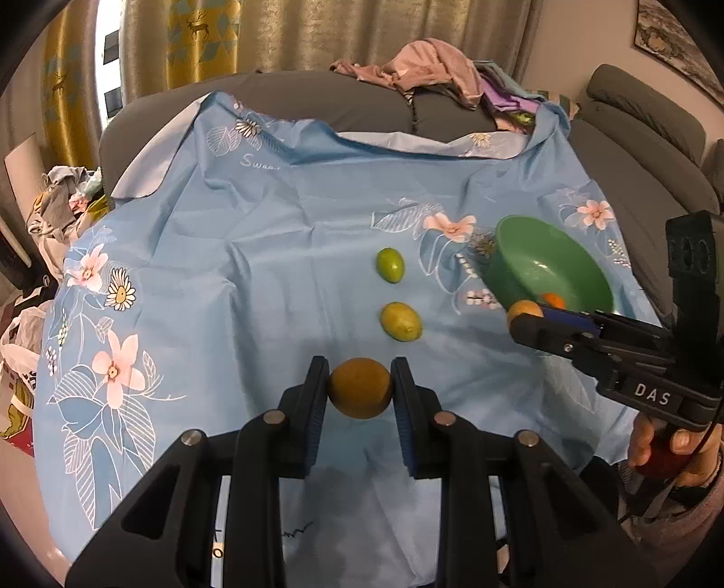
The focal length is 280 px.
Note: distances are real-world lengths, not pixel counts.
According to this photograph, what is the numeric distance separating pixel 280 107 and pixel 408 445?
0.62 m

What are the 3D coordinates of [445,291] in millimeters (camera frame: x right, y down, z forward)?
(105, -5, 342)

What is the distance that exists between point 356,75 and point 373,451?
737 millimetres

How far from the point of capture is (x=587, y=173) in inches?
23.38

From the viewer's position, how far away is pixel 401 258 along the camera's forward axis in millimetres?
334

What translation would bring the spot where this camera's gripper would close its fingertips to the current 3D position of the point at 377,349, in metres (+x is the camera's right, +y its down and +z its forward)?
(0.015, 0.020, 0.149)

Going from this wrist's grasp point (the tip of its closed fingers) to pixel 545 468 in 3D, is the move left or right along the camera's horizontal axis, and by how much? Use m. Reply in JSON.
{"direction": "right", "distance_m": 0.049}

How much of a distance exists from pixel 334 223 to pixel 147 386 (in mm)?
302

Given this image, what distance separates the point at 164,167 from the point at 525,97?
0.94 meters

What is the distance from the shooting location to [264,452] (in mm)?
62

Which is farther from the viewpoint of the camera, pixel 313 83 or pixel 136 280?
pixel 313 83

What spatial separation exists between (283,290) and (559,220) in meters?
0.70

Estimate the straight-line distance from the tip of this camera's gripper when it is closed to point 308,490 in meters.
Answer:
0.11

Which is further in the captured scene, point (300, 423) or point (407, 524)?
point (407, 524)

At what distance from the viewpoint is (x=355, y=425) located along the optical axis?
219 millimetres

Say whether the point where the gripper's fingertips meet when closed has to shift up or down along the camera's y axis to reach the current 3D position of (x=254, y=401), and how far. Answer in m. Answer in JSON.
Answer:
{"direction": "down", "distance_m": 0.052}

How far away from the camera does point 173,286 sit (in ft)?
0.88

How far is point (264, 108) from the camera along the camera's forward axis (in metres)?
0.45

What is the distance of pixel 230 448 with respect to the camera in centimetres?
6.6

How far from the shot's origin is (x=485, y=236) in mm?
442

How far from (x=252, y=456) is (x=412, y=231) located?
1.240 feet

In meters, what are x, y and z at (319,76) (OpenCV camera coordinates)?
(-0.105, -0.527, 0.507)

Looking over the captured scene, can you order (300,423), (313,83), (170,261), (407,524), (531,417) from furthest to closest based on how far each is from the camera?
1. (313,83)
2. (170,261)
3. (531,417)
4. (407,524)
5. (300,423)

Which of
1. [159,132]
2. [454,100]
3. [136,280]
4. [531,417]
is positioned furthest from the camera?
[454,100]

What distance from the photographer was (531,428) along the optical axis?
0.728 feet

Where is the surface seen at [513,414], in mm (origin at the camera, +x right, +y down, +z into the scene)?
(150, 118, 230)

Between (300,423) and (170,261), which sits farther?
(170,261)
